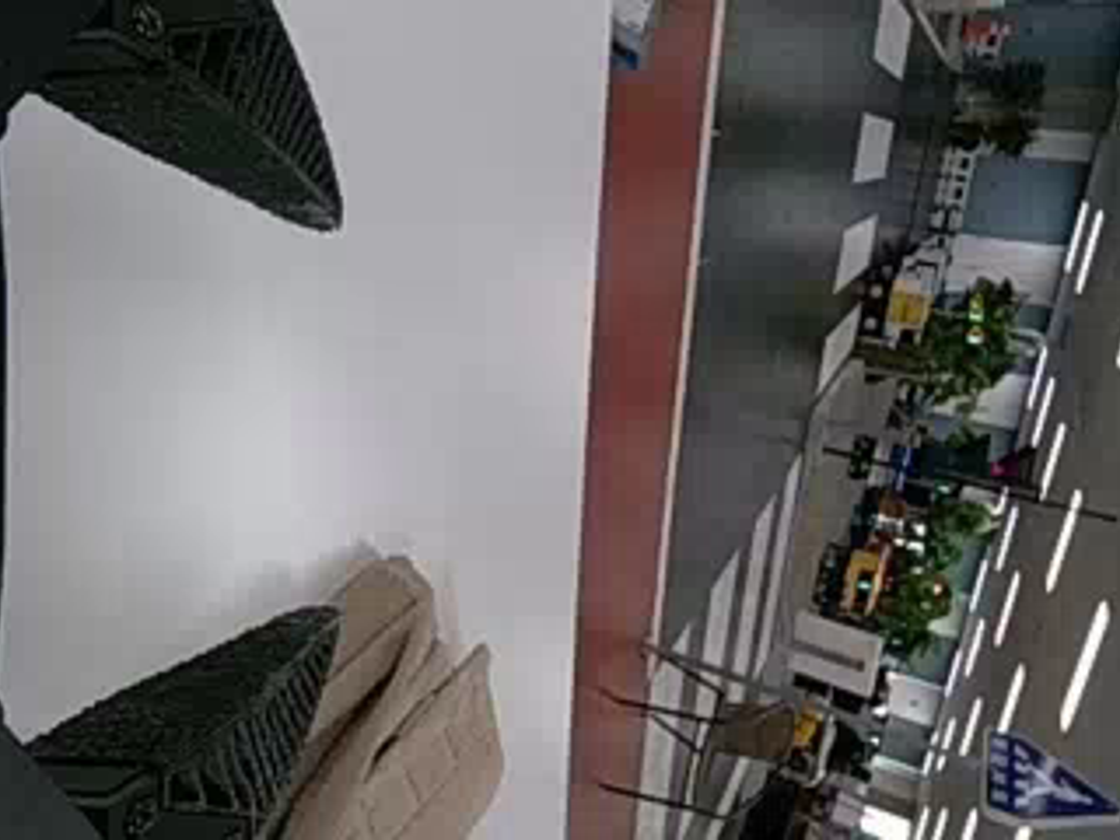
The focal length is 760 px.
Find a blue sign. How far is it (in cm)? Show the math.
Pixel: (1041, 796)
Opposite edges: (985, 776), (1099, 791)
Size in pixels = sqrt((1099 - 985)**2 + (791 - 776)**2) = 115 px
Real size ~ 43.3 cm
Depth = focal length * real size / size in pixels = 760 * 43.3 / 115 = 286.2 cm
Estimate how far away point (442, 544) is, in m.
0.45
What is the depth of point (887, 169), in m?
8.21
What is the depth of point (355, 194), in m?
0.33
